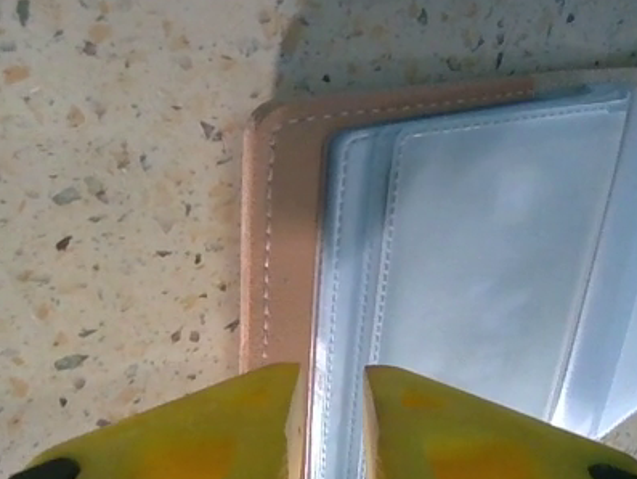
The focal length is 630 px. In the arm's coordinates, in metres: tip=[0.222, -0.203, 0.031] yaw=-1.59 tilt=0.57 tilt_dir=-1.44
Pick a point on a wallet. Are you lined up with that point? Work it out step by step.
Wallet: at (525, 241)
Going straight down, the gripper lands at: (283, 340)
Offset right in the picture: about 0.051 m
Offset up in the picture: about 0.007 m
Picture right, in the arm's axes = (cos(yaw), sin(yaw)) = (cos(-1.59), sin(-1.59)) = (-0.019, -1.000)
Picture up, in the arm's axes = (-sin(yaw), cos(yaw)) = (1.000, -0.019)
Move = offset right * picture right + offset up * picture up = 0.051 * (-0.019, -1.000) + 0.007 * (1.000, -0.019) = (0.006, -0.051) m
Target = tip + move = (0.222, -0.203) + (0.006, -0.051) = (0.228, -0.254) m
Length of the move = sqrt(0.006^2 + (-0.051)^2) = 0.051 m
Lined up (within 0.02 m)? 0.051 >= 0.02, so no
